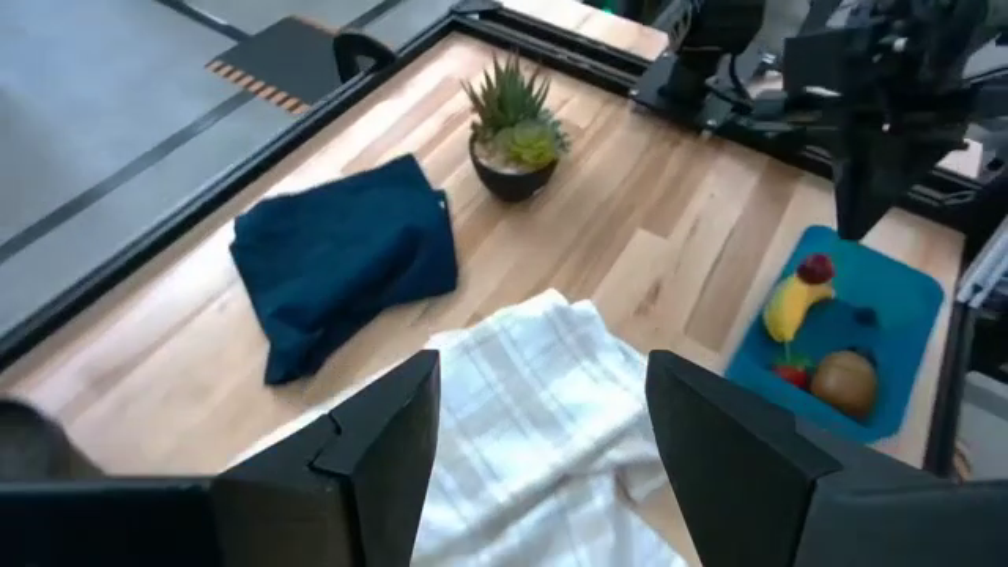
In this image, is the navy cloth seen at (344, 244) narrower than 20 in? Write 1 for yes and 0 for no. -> 1
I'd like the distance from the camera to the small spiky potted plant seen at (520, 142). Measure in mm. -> It's 536 mm away.
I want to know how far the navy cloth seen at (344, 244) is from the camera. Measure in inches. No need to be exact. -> 21 in, roughly.
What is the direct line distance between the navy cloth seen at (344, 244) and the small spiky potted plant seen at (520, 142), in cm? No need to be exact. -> About 21 cm.
